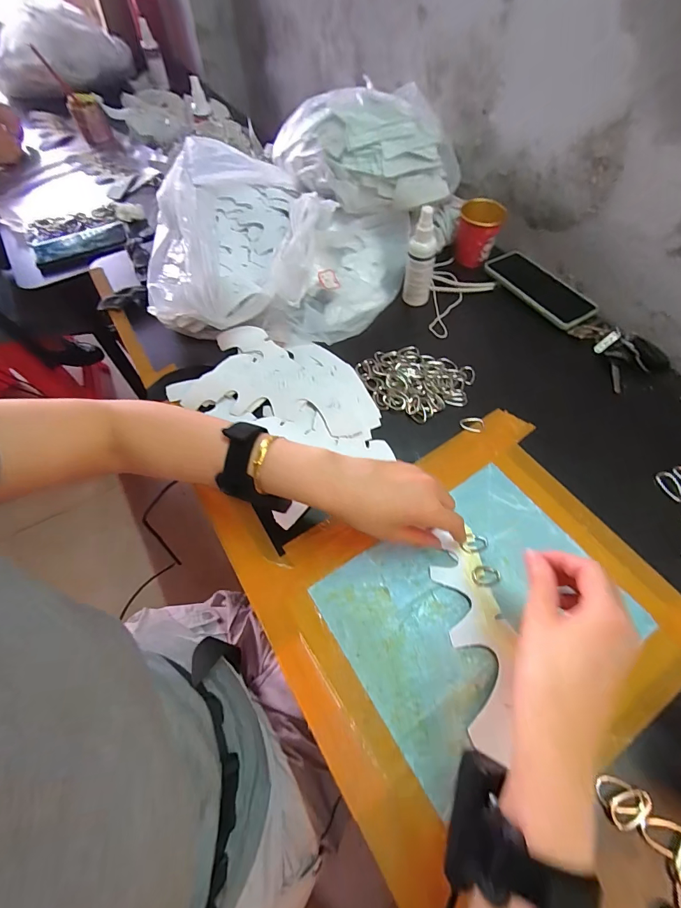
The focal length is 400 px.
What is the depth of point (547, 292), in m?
0.590
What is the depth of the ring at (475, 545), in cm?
40.3
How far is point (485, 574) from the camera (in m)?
0.385
